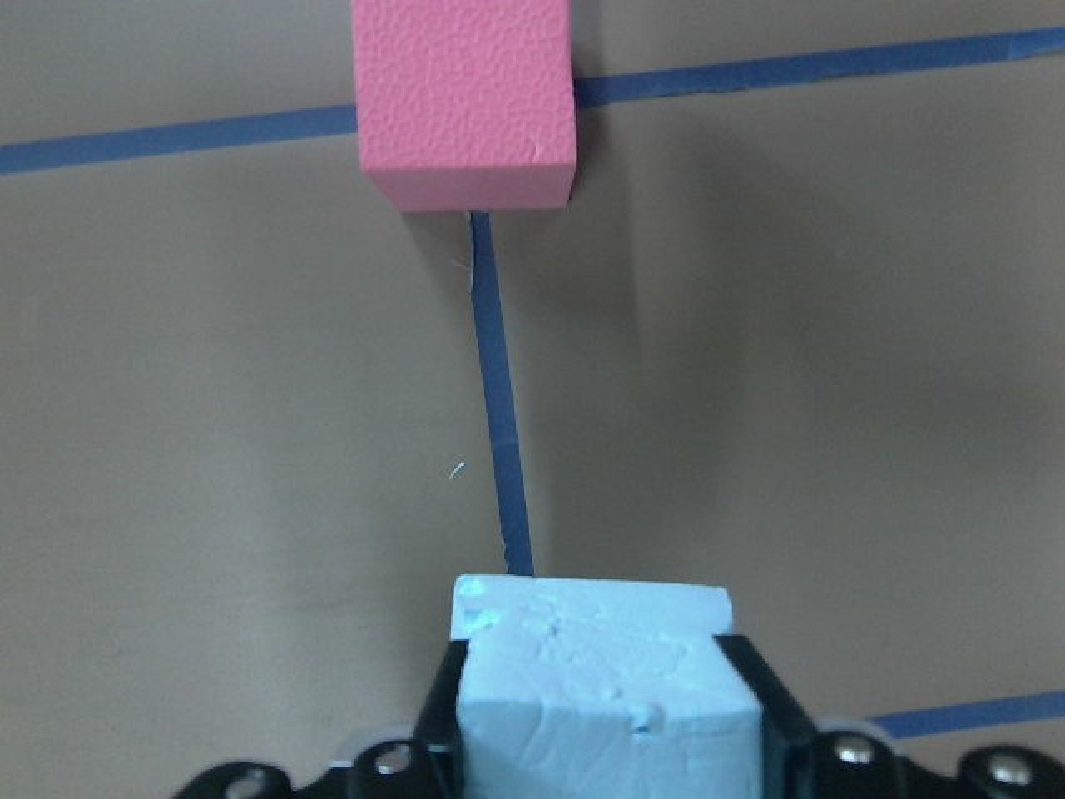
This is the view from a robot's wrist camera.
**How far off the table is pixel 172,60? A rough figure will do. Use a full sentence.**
Pixel 172,60 is 0 inches above the table.

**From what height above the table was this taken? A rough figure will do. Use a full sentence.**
The lens's height over the table is 11 inches.

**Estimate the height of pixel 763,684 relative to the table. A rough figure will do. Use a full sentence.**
Pixel 763,684 is 6 inches above the table.

